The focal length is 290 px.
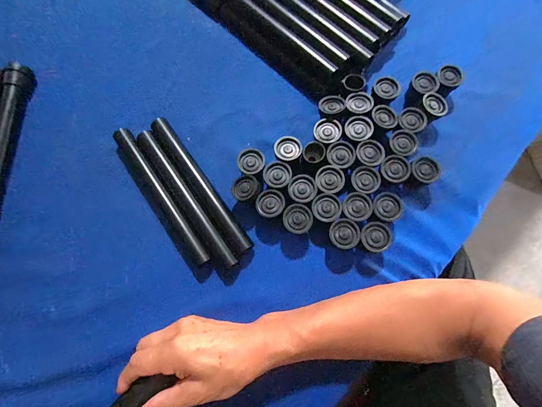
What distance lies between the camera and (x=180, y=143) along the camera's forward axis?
15.52 inches

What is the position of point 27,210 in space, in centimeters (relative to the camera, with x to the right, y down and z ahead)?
(-34.0, 1.0, 40.0)

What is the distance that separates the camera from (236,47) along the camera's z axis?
0.444 m

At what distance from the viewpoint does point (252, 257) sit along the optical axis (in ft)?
1.197

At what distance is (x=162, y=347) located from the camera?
0.255m

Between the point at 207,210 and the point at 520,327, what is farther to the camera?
the point at 207,210

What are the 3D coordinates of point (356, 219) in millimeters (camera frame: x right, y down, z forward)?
(102, 19, 341)

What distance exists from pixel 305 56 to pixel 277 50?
0.048 meters

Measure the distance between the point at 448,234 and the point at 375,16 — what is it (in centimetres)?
31.6

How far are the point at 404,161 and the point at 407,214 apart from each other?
71 millimetres

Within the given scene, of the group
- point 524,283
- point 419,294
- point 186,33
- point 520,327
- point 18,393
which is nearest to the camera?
point 520,327

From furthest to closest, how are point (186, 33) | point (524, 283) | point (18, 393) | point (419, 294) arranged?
point (524, 283), point (186, 33), point (18, 393), point (419, 294)

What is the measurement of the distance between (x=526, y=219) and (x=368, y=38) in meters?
1.044

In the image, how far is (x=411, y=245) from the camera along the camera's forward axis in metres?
0.362

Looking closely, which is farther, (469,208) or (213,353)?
(469,208)

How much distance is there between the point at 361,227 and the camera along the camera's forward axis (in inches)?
13.33

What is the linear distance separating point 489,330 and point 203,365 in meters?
0.255

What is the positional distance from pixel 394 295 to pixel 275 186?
17.8cm

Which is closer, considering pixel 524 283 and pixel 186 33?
pixel 186 33

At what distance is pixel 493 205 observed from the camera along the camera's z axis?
1.033 metres

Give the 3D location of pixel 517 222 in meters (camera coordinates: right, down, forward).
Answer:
(0.885, 0.068, 1.027)

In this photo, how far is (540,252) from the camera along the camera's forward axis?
1.013 metres

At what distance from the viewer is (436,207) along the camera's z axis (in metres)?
0.376
